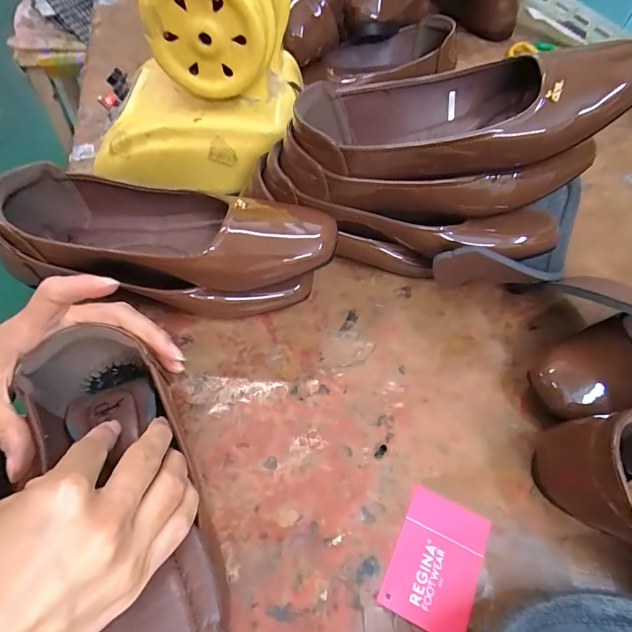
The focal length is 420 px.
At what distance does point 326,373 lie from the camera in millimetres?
331

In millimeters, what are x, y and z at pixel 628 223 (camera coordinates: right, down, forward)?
(326, -96, 421)

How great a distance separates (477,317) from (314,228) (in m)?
0.17

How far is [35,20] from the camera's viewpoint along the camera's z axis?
105.5 centimetres

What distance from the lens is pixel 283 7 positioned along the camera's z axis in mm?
400

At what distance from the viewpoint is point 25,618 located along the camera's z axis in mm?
156

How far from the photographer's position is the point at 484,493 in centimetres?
27.8

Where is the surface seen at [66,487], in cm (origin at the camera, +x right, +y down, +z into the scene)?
(-10.0, 7.0, 17.1)

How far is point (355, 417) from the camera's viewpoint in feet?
1.02

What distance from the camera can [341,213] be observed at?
0.34 meters

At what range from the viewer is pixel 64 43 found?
102.8 centimetres

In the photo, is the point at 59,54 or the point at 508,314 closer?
the point at 508,314

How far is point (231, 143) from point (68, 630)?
0.36 m

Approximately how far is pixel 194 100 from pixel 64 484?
34.9cm

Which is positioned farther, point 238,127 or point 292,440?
point 238,127

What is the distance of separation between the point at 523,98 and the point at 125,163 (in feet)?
1.16

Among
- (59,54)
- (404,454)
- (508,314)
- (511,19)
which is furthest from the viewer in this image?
(59,54)

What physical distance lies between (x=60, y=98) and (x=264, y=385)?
1.18m

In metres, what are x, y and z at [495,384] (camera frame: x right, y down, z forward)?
(0.144, 0.055, 0.323)

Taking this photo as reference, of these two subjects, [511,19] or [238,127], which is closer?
[238,127]

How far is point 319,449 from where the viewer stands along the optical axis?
0.971 ft

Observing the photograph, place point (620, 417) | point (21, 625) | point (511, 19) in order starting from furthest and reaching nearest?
1. point (511, 19)
2. point (620, 417)
3. point (21, 625)

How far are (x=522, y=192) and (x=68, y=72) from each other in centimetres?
122.0
